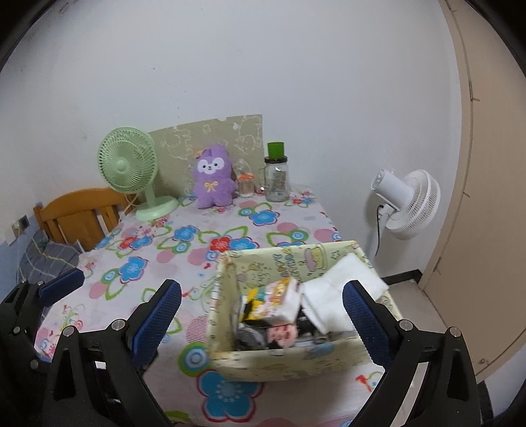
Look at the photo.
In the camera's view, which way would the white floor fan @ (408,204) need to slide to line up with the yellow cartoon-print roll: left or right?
left
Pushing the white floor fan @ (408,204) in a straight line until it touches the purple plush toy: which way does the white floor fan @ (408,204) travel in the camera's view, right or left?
left
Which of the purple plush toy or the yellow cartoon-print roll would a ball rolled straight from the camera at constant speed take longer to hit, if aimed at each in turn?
the purple plush toy
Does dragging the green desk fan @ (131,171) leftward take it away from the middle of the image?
yes
